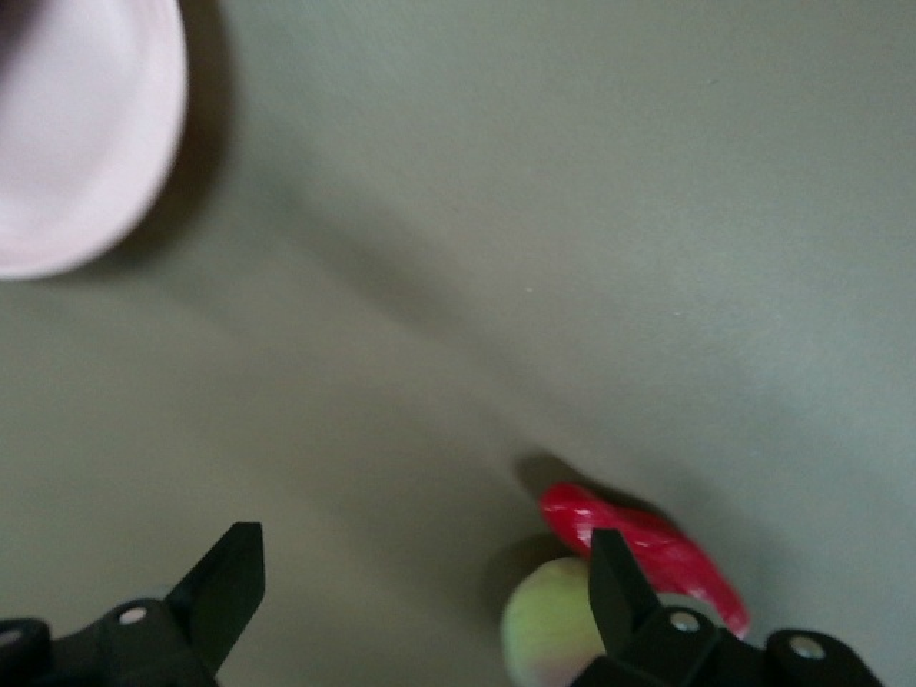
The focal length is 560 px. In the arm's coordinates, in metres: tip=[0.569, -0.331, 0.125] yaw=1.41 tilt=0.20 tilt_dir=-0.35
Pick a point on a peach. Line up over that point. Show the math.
Peach: pixel (551, 631)
Where the gripper would land: (451, 400)
Error right in the picture ≈ 0.050 m
Error up in the picture ≈ -0.106 m
Picture right, in the arm's axes = (cos(yaw), sin(yaw)) = (cos(1.41), sin(1.41)) = (0.160, 0.987)
Picture up, in the arm's axes = (-sin(yaw), cos(yaw)) = (-0.987, 0.160)
Move = error right × picture right + error up × picture up = 0.050 × (0.160, 0.987) + (-0.106) × (-0.987, 0.160) = (0.113, 0.032) m
Goal = tip + move = (0.569, -0.331) + (0.113, 0.032) = (0.682, -0.299) m
Distance to move = √(0.113² + 0.032²) = 0.117 m
Lined up before the move (within 0.02 m)? 0.117 ≥ 0.02, so no
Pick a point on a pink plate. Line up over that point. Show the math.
Pink plate: pixel (72, 142)
Where the gripper would land: (451, 400)
Error right in the picture ≈ -0.169 m
Error up in the picture ≈ 0.129 m
Picture right, in the arm's axes = (cos(yaw), sin(yaw)) = (cos(1.41), sin(1.41)) = (0.160, 0.987)
Picture up, in the arm's axes = (-sin(yaw), cos(yaw)) = (-0.987, 0.160)
Move = error right × picture right + error up × picture up = -0.169 × (0.160, 0.987) + 0.129 × (-0.987, 0.160) = (-0.154, -0.146) m
Goal = tip + move = (0.569, -0.331) + (-0.154, -0.146) = (0.415, -0.477) m
Distance to move = √((-0.154)² + (-0.146)²) = 0.212 m
Lined up before the move (within 0.02 m)? 0.212 ≥ 0.02, so no
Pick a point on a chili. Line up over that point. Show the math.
Chili: pixel (644, 537)
Where the gripper would land: (451, 400)
Error right in the picture ≈ 0.096 m
Error up in the picture ≈ -0.063 m
Picture right, in the arm's axes = (cos(yaw), sin(yaw)) = (cos(1.41), sin(1.41)) = (0.160, 0.987)
Picture up, in the arm's axes = (-sin(yaw), cos(yaw)) = (-0.987, 0.160)
Move = error right × picture right + error up × picture up = 0.096 × (0.160, 0.987) + (-0.063) × (-0.987, 0.160) = (0.078, 0.085) m
Goal = tip + move = (0.569, -0.331) + (0.078, 0.085) = (0.647, -0.246) m
Distance to move = √(0.078² + 0.085²) = 0.115 m
Lined up before the move (within 0.02 m)? 0.115 ≥ 0.02, so no
